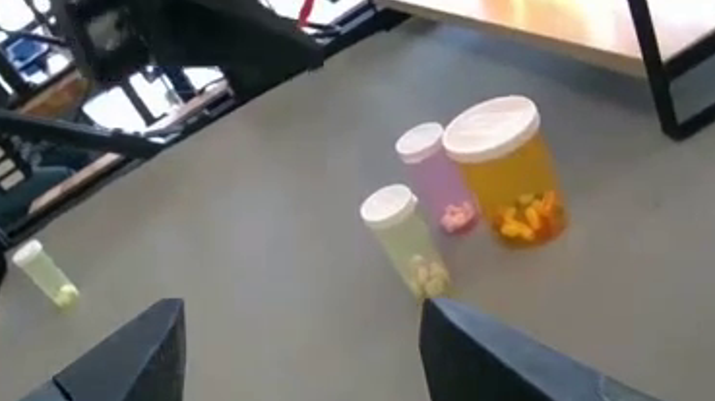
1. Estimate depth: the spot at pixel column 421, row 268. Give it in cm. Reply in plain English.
The camera sees the spot at pixel column 421, row 268 at a depth of 32.2 centimetres.
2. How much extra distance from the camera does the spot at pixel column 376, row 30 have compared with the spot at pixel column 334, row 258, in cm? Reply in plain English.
From the camera, the spot at pixel column 376, row 30 is more distant than the spot at pixel column 334, row 258 by 29.9 centimetres.
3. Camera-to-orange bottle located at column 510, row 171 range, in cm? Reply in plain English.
The distance between the lens and the orange bottle located at column 510, row 171 is 30.5 centimetres.
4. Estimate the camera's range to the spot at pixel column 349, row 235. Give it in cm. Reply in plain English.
From where the picture was taken, the spot at pixel column 349, row 235 is about 41.1 centimetres away.
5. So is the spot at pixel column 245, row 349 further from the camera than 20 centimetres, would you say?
Yes.
